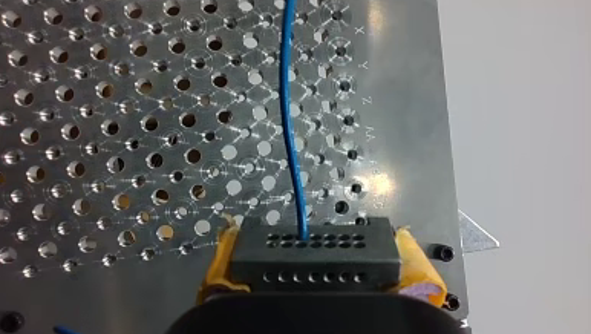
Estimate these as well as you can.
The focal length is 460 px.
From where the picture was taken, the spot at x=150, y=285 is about 10.0 in away.
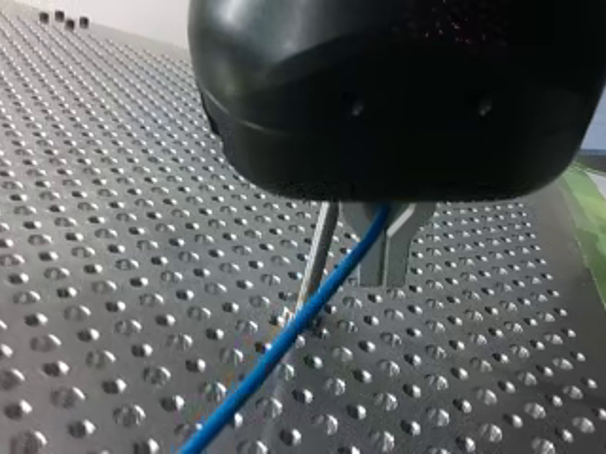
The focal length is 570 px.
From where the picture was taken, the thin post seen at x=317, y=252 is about 9.1 in away.
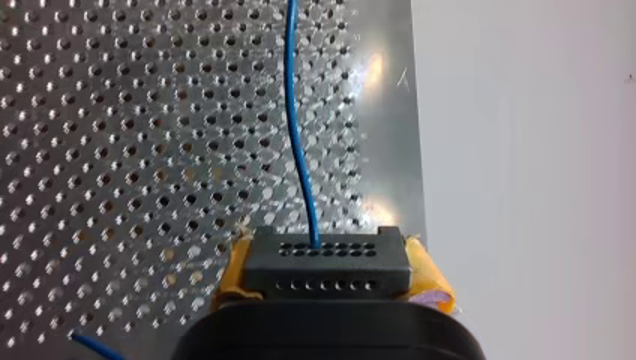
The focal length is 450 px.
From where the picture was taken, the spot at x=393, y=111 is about 15.0 in away.
